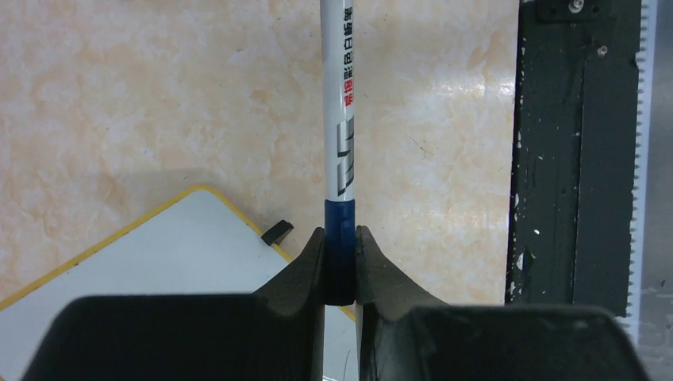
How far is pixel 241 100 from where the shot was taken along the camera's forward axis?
38.5cm

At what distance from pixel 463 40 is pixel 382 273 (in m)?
0.349

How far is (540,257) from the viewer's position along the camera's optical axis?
0.360 meters

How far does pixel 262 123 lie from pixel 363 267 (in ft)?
1.026

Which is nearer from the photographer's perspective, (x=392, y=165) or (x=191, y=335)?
(x=191, y=335)

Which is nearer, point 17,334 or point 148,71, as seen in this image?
point 17,334

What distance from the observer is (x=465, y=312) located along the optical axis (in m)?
0.037

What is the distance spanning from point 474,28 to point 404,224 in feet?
0.734

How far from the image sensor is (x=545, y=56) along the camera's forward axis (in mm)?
357

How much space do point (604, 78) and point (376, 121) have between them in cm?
23.9

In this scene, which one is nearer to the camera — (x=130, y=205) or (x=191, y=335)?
(x=191, y=335)

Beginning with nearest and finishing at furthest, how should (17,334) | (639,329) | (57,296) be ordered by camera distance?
(17,334), (57,296), (639,329)

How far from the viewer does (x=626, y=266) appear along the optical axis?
1.147 feet

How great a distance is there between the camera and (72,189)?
40.1 centimetres

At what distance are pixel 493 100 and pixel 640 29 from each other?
160 millimetres

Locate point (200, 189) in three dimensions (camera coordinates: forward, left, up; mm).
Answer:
(356, 147, 1)

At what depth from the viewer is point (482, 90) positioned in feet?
1.198

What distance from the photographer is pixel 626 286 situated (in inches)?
13.77

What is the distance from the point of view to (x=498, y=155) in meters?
0.365

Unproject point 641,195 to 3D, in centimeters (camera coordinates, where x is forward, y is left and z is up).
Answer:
(34.9, -30.8, -0.5)

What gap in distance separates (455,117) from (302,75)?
17.3 cm

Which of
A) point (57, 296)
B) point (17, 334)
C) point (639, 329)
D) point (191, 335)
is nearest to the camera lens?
point (191, 335)

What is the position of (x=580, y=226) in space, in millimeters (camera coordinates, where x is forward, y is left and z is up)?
(354, -248, -38)
